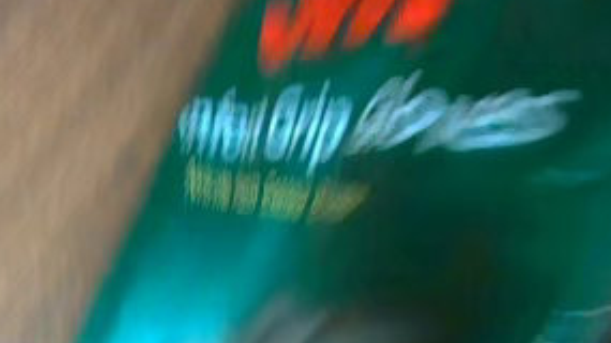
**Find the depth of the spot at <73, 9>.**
198 millimeters

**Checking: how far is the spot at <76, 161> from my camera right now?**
186 millimeters

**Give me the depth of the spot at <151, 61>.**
191 millimeters

